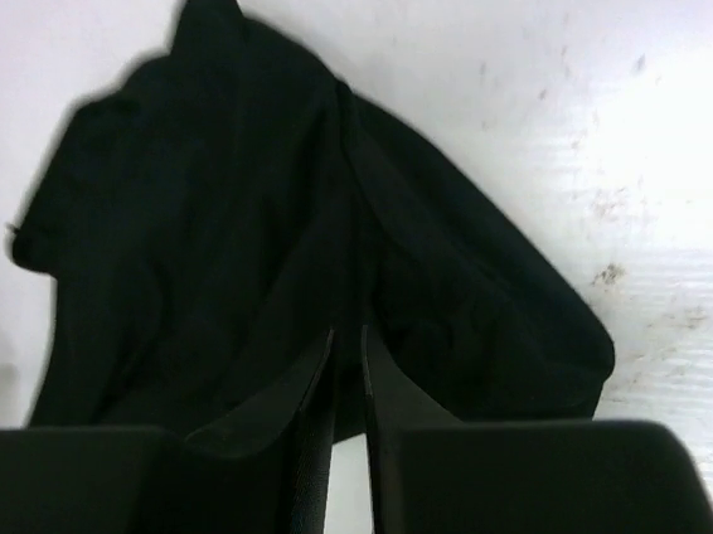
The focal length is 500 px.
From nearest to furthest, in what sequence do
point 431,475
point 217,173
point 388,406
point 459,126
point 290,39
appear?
1. point 431,475
2. point 388,406
3. point 459,126
4. point 290,39
5. point 217,173

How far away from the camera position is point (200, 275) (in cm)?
26.2

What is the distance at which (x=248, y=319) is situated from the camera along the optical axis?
0.246 m

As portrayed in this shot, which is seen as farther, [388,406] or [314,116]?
[314,116]

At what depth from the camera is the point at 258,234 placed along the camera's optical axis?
239 millimetres

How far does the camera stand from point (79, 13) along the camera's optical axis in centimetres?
30.3

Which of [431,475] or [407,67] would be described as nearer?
[431,475]

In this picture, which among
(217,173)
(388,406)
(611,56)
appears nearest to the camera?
(388,406)

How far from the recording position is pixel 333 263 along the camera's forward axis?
0.224m

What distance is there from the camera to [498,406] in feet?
0.650

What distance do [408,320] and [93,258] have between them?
0.626 ft

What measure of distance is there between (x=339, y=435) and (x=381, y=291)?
0.073 metres

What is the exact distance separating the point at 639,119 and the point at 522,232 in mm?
59

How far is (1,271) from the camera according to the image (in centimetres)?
34.9

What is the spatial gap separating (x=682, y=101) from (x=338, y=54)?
5.63 inches

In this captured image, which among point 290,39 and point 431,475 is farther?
point 290,39

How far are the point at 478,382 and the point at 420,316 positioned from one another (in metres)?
0.036

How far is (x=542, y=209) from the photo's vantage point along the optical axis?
0.645ft

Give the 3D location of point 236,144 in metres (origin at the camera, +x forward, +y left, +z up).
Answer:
(0.246, 0.059, 0.061)

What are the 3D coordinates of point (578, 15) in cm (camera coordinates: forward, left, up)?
(18.8, -8.5, 9.6)

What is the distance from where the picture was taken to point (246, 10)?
0.252 metres

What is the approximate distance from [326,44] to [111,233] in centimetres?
15.9

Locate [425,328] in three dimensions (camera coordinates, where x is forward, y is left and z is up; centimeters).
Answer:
(20.9, -2.9, -2.6)
